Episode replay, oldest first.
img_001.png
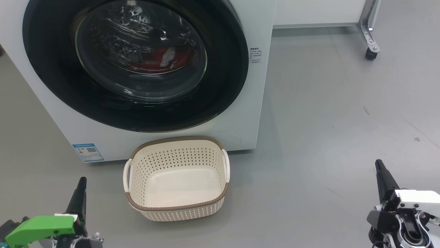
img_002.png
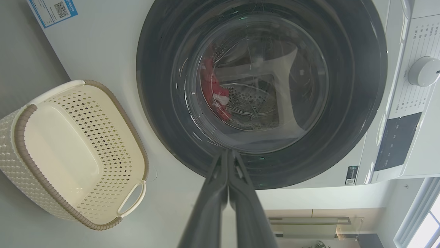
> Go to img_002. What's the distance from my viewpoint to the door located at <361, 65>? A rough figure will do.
28 cm
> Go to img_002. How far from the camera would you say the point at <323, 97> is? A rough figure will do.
35 cm
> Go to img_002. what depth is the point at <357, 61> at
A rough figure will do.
28 cm
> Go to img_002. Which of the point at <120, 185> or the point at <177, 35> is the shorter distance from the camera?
The point at <177, 35>
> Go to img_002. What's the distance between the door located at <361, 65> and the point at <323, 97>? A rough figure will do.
8 cm
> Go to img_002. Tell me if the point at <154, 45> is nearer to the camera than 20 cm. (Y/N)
N
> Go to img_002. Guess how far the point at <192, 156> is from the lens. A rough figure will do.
42 cm
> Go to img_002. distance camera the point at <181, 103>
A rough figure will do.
39 cm
